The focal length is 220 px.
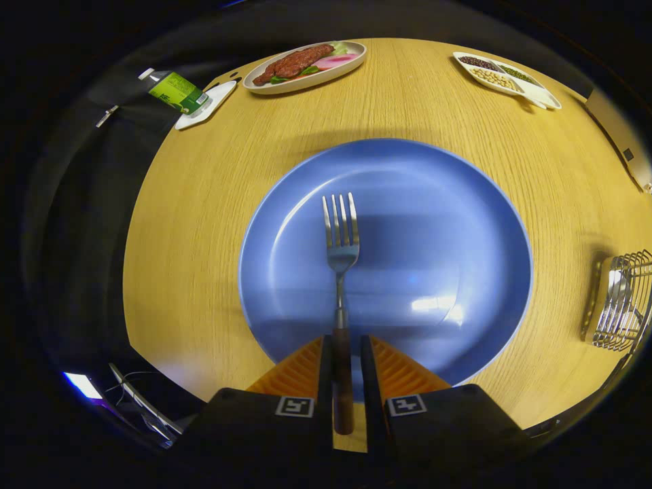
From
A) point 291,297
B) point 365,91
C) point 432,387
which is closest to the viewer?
point 432,387

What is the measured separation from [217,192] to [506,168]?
0.297m

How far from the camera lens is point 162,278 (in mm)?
241

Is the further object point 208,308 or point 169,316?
point 169,316

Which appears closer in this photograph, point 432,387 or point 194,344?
point 432,387

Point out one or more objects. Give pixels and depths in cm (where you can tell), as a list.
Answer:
- blue plate (450, 224): 14.0 cm
- shiny silver spoon (617, 288)
- fork (340, 272): 15.5 cm

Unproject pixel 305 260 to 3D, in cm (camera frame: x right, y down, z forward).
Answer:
(-1.6, 1.4, 16.7)

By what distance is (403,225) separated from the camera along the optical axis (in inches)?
5.97

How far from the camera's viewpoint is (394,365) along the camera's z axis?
9.4cm

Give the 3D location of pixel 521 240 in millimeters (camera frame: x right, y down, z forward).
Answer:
(128, -5, 105)

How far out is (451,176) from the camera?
13.9 cm

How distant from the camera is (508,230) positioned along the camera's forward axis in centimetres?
11.4

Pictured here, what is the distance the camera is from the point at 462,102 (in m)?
0.160

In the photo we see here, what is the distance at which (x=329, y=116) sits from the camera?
0.671 ft

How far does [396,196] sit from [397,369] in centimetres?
13.2

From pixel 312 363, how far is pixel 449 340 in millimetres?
93

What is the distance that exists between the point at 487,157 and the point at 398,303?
16.5cm

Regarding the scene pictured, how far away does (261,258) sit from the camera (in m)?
0.167
